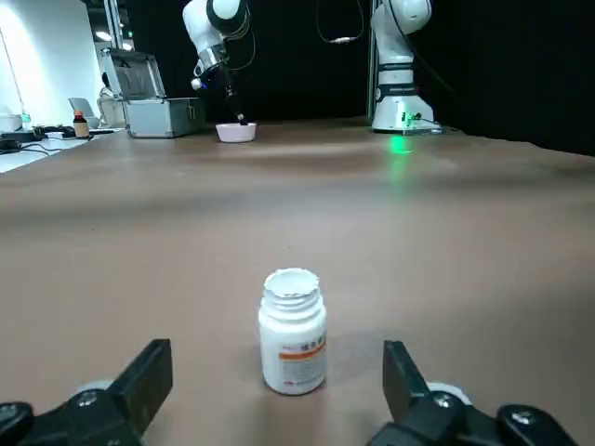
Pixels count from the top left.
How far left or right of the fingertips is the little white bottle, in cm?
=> 0.6 cm right
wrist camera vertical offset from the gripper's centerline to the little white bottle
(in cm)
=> 0.2 cm up
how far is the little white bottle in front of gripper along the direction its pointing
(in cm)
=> 0.9 cm
